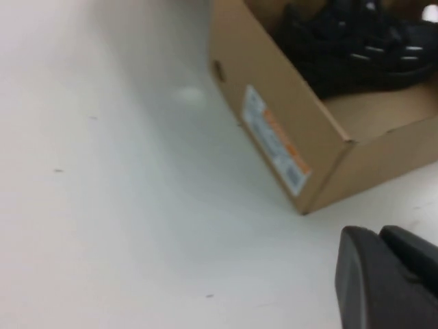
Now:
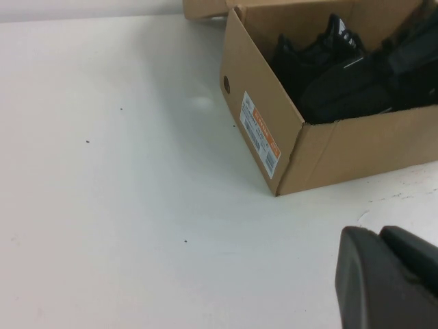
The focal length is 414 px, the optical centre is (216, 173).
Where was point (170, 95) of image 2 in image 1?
[150, 91]
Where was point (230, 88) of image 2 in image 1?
[227, 77]
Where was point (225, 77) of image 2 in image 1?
[217, 61]
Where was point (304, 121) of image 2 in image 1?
[347, 139]
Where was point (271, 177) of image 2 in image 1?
[296, 194]
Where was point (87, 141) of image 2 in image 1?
[57, 170]
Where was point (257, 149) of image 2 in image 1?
[272, 158]
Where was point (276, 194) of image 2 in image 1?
[304, 212]
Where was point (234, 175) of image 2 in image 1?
[247, 192]
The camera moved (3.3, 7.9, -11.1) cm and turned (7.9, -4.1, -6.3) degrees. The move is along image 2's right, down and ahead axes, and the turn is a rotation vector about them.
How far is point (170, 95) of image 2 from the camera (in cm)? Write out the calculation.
Same point in image 1: (150, 91)
Lens distortion: small
Without the rotation = (150, 91) rotated by (-7.9, 4.1, 6.3) degrees = (187, 145)
Parallax in y = 145 - 95 = 50 px
Pixels from centre = 145 - 173 = -28 px
Depth = (focal length * move down - pixels from centre * move ahead) / parallax = (414 * 7.9 - (-28) * (-11.1)) / 50 = (3270.6 - 310.8) / 50 = 2959.8 / 50 = 59.2 cm
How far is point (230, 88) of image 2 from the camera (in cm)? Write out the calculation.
Same point in image 1: (227, 77)
Lens distortion: small
Without the rotation = (227, 77) rotated by (-7.9, 4.1, 6.3) degrees = (263, 139)
Parallax in y = 139 - 88 = 51 px
Pixels from centre = 139 - 173 = -34 px
Depth = (focal length * move down - pixels from centre * move ahead) / parallax = (414 * 7.9 - (-34) * (-11.1)) / 51 = (3270.6 - 377.4) / 51 = 2893.2 / 51 = 56.7 cm
